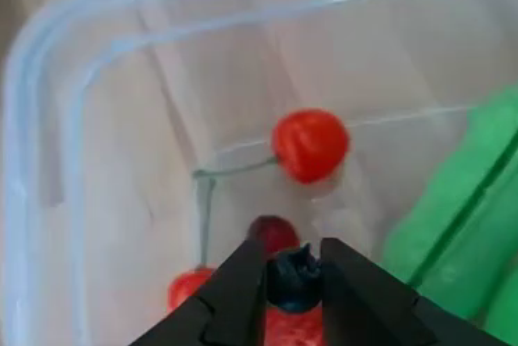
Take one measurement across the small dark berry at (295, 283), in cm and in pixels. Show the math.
Physical span ≈ 1.3 cm
Edge pixels: (295, 249), (295, 313)
Apparent span = 313 - 249 = 64 px
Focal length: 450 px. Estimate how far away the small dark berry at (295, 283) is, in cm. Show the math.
Distance = focal length * physical span / apparent span = 450 * 1.3 / 64 = 9.1 cm
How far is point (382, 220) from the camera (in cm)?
15.3
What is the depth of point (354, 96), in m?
0.16
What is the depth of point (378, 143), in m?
0.16
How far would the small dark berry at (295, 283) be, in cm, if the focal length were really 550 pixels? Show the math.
Distance = focal length * physical span / apparent span = 550 * 1.3 / 64 = 11.2 cm
